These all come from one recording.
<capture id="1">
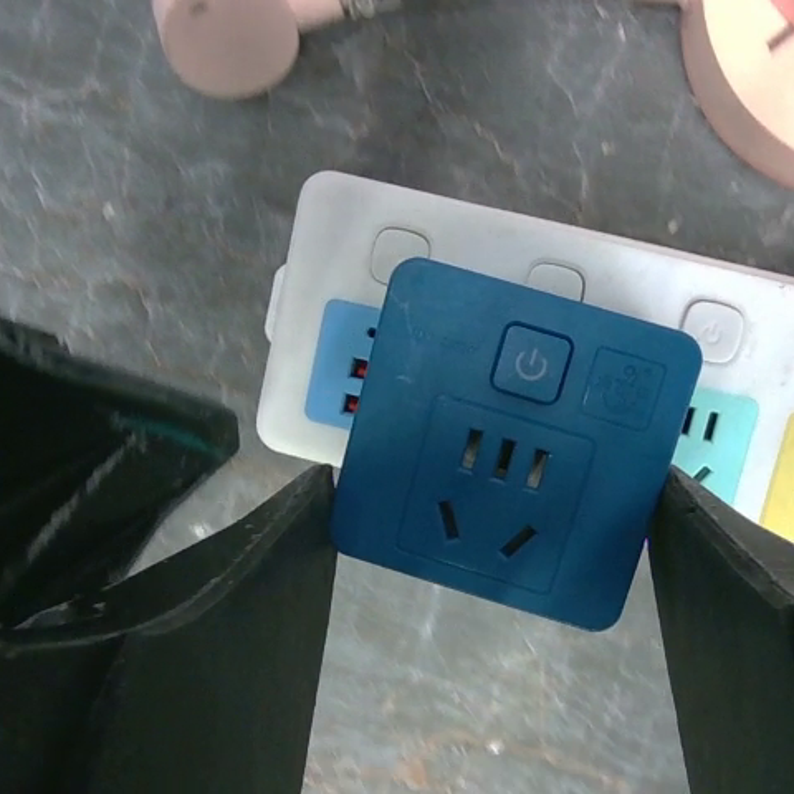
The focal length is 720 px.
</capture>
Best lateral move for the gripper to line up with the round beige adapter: left.
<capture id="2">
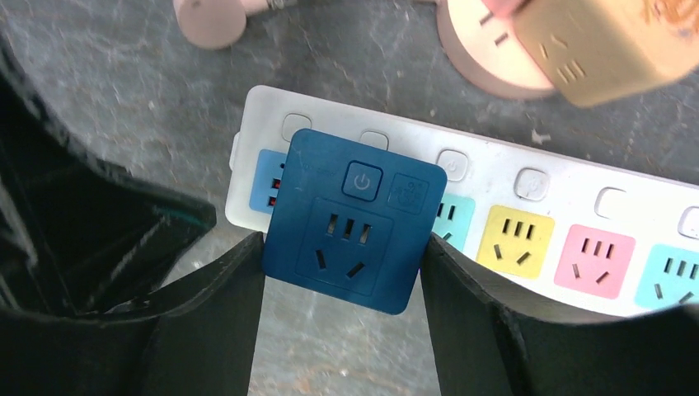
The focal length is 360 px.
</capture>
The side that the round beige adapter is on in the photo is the left.
